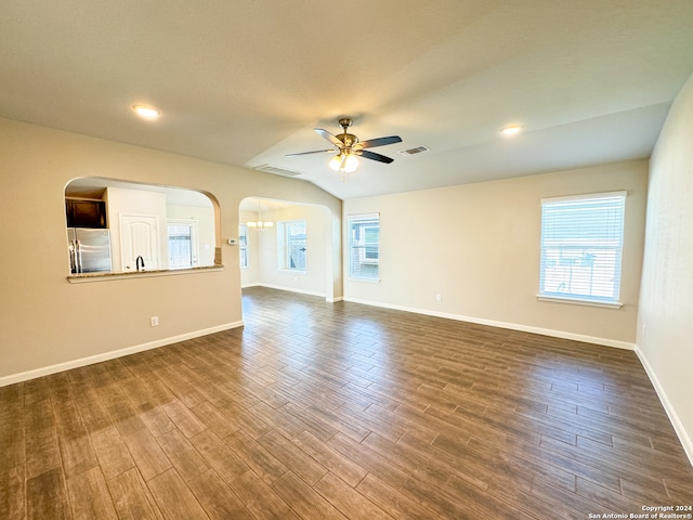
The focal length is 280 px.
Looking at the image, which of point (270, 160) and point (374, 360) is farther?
point (270, 160)

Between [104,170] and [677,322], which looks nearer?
[677,322]

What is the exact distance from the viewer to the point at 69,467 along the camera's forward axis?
1.78 metres

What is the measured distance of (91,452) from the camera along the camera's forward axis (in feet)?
6.27

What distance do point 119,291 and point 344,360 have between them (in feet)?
9.75

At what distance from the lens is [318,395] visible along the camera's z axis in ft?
8.55

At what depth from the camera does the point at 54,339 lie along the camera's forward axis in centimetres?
308

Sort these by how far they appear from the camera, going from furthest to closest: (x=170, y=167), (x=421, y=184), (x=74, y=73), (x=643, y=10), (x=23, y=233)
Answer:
1. (x=421, y=184)
2. (x=170, y=167)
3. (x=23, y=233)
4. (x=74, y=73)
5. (x=643, y=10)

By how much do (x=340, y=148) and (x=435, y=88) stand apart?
98cm

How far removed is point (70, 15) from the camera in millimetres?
1479

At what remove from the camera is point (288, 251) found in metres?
8.48

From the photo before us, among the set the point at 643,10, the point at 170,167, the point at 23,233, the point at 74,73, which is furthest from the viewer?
the point at 170,167

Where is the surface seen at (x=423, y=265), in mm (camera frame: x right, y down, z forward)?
(1536, 118, 5496)

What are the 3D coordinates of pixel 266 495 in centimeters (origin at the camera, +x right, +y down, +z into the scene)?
(-45, 134, 157)

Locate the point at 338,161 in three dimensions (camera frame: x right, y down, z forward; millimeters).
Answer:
(-82, -987, 2791)

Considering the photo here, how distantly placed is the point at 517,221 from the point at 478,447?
3.63m

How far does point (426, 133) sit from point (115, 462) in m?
3.89

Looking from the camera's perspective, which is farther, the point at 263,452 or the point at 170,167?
the point at 170,167

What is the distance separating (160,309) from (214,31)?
356 cm

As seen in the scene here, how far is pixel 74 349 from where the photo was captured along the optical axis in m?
3.21

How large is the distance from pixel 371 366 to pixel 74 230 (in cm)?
553

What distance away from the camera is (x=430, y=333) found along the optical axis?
4.40 meters

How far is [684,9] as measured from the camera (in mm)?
1435
